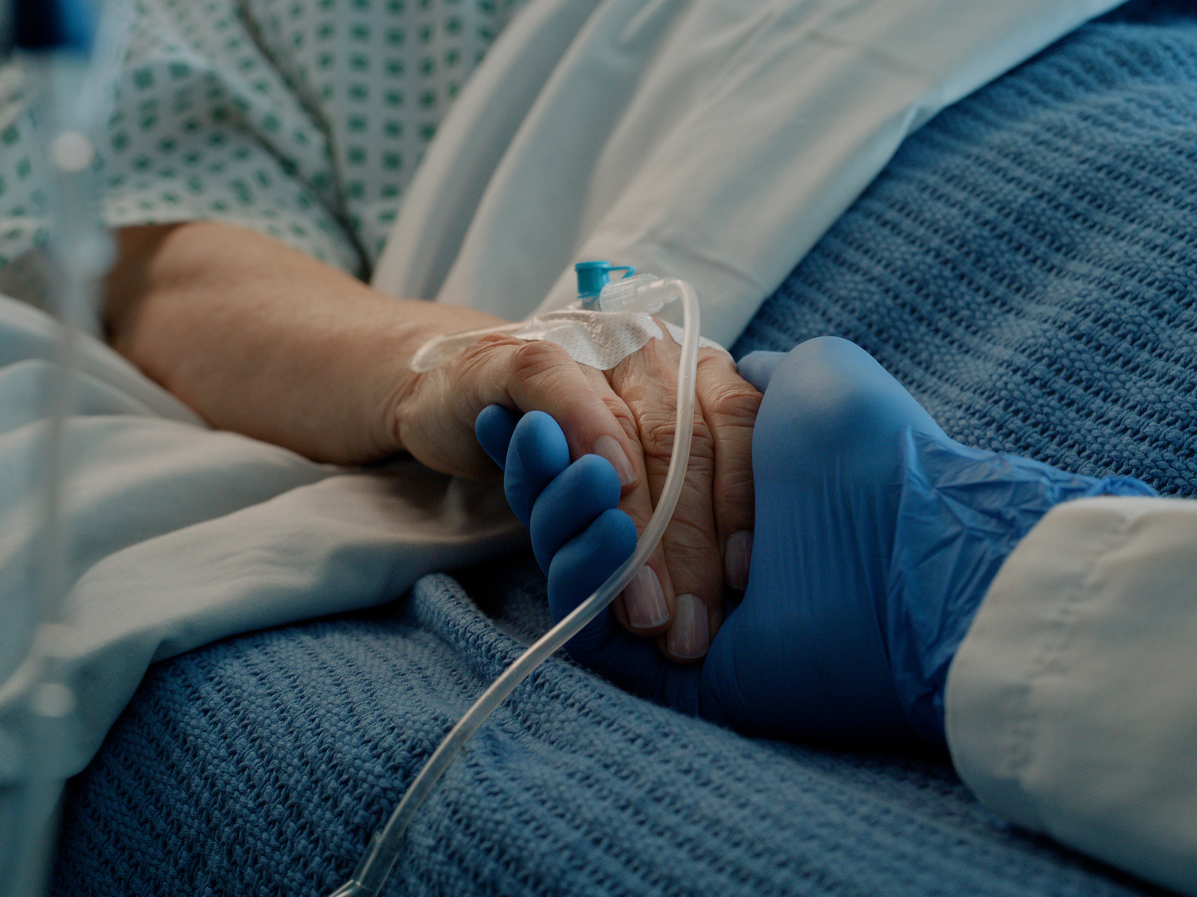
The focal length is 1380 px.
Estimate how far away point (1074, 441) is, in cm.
49.6
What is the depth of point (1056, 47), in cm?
65.1
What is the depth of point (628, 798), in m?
0.39
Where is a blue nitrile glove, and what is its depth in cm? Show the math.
Pixel: (831, 557)
Opposite edges: (580, 658), (1132, 480)
Span in the image = sqrt((1132 - 580)^2 + (658 - 480)^2) = 580 px
True span: about 18.5 cm
Distance = focal length * true span / span in the image = 1380 * 18.5 / 580 = 44.0 cm
